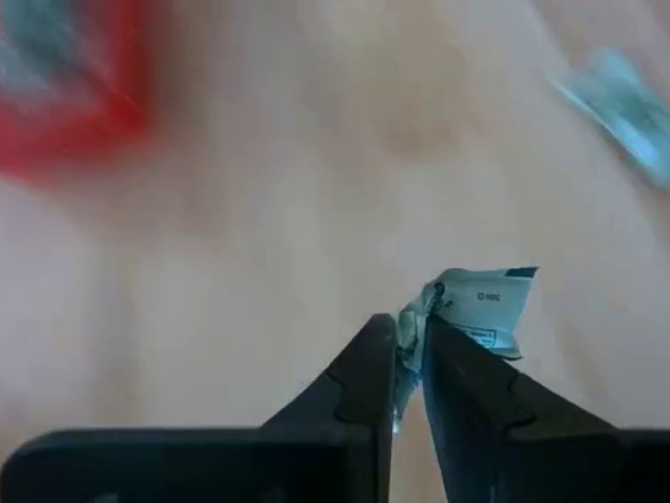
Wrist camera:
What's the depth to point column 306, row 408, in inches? about 2.5 inches
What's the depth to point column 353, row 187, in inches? about 8.0 inches
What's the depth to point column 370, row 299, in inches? about 7.3 inches
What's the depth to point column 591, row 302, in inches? about 6.3 inches
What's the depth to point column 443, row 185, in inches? about 7.5 inches
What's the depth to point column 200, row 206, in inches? about 8.8 inches
